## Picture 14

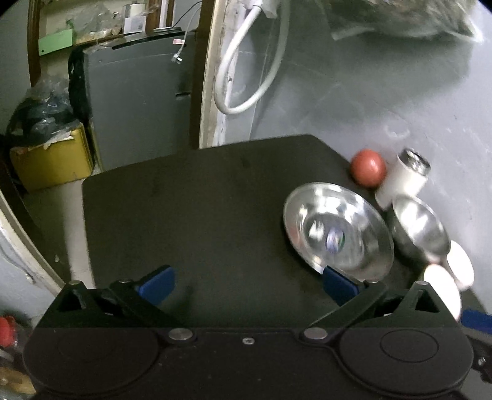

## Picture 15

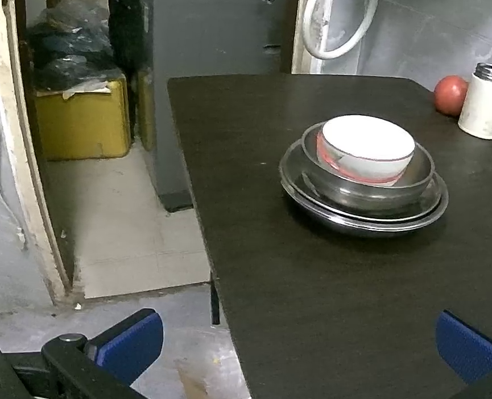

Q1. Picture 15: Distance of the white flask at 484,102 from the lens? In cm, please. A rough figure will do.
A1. 55 centimetres

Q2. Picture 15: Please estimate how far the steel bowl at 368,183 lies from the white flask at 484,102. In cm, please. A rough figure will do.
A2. 34 centimetres

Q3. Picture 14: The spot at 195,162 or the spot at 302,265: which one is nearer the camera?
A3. the spot at 302,265

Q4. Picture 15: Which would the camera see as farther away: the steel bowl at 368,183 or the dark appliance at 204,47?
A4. the dark appliance

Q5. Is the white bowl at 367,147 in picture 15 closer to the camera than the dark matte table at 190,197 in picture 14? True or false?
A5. false

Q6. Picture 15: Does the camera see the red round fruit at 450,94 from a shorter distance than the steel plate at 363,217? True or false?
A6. false

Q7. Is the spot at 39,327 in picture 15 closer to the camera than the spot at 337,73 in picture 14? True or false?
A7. false

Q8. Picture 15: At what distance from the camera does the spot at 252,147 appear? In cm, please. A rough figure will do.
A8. 50 centimetres

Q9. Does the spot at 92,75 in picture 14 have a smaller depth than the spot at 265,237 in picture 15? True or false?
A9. false

